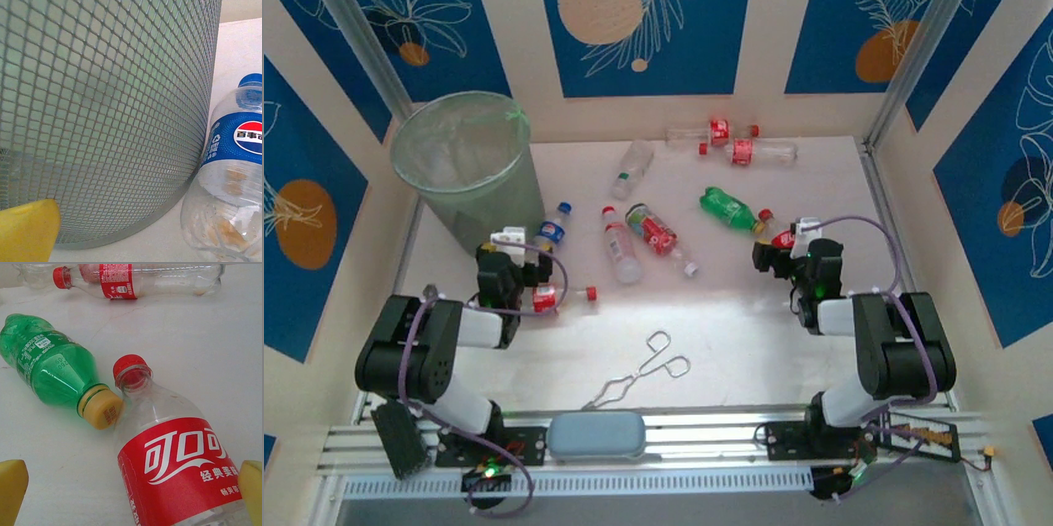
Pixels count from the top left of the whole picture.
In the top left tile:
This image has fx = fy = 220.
<question>How much further along its pointing direction must the tool tip go to reach the level of the blue-labelled bottle at [246, 168]? Use a full sentence.</question>
<answer>Depth-wise, along the approach, the blue-labelled bottle at [246, 168] lies in front of the fingers by 0.03 metres.</answer>
<question>Check: the blue-labelled bottle at [246, 168] lies to the left of the end effector? Return a boolean.</question>
<answer>false</answer>
